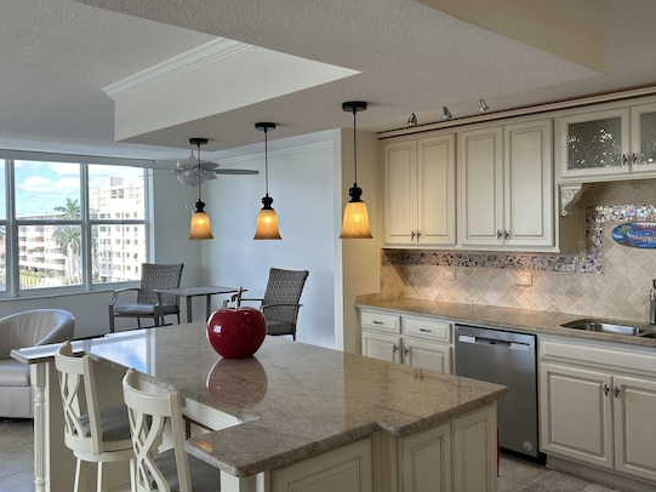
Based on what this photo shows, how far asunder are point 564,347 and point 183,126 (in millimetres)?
2623

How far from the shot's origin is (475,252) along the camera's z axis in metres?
4.54

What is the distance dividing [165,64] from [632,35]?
2.31 m

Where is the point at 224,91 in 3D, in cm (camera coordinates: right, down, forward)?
(-53, -80, 292)

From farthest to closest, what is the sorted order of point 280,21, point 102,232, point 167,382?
point 102,232, point 167,382, point 280,21

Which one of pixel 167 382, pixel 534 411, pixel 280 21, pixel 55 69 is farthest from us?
pixel 534 411

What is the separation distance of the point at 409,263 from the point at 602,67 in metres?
2.88

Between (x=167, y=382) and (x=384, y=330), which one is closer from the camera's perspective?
(x=167, y=382)

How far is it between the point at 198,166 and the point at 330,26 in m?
3.02

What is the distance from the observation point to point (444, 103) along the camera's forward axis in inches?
110

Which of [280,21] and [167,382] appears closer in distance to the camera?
[280,21]

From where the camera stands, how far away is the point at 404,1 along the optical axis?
1525 mm

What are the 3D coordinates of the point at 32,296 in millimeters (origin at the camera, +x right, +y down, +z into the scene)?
(-3453, 586, 6628)

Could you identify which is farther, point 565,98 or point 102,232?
point 102,232

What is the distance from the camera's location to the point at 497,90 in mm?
2551

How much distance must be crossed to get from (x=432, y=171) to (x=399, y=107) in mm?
1645

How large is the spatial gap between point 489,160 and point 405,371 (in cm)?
211

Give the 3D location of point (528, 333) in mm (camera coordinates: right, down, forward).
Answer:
(1257, 551, 3664)

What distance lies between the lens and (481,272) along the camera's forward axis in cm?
450

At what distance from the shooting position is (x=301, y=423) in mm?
1864

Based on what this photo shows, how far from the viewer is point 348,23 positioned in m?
1.69

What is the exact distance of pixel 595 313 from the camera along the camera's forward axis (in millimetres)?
3899

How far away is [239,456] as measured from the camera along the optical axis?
158 centimetres
